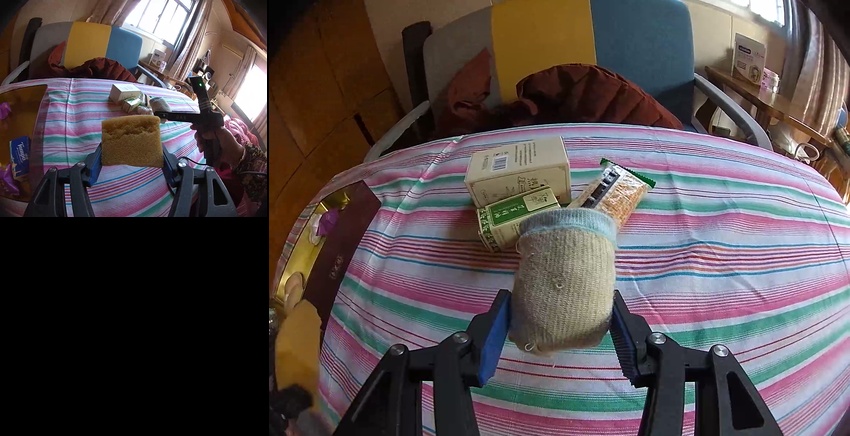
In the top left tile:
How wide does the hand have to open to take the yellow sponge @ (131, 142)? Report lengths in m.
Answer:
0.065
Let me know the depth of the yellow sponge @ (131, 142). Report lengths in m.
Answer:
0.107
